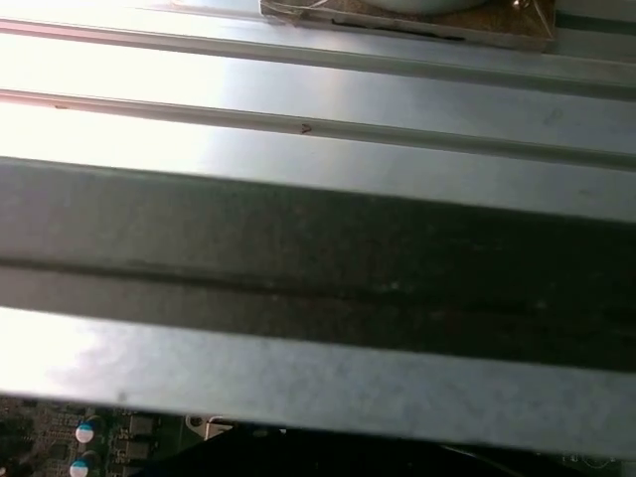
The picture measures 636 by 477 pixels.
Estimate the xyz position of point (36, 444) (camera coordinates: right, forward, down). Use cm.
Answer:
(-12.3, 17.1, 8.9)

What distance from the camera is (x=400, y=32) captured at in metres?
0.218

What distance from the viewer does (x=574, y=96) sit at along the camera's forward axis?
21.6 cm

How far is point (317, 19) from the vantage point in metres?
0.215

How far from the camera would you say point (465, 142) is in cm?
21.5

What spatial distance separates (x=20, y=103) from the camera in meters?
0.213

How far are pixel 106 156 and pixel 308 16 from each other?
13.3cm

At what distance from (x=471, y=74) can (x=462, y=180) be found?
0.061m

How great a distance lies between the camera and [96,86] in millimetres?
214

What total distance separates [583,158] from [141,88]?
0.246 m

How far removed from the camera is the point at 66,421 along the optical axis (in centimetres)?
17.2

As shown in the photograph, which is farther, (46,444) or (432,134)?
(432,134)

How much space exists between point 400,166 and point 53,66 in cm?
19.9

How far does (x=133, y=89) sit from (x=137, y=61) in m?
0.017

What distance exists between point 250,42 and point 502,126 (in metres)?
0.146

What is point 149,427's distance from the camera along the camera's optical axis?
0.167 metres

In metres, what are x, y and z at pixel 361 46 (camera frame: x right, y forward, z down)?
(0.025, 0.217, -0.109)

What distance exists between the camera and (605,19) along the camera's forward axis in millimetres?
223

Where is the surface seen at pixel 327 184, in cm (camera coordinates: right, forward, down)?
(0.6, 21.1, -3.1)

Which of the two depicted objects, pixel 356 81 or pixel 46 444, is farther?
pixel 356 81
